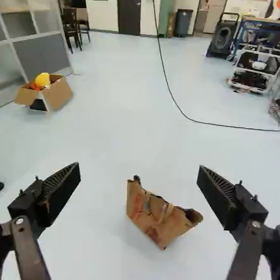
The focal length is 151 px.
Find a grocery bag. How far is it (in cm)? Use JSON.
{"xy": [162, 221], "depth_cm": 72.1}
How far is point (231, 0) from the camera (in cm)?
561.5
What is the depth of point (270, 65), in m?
2.093
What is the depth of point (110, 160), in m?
1.235
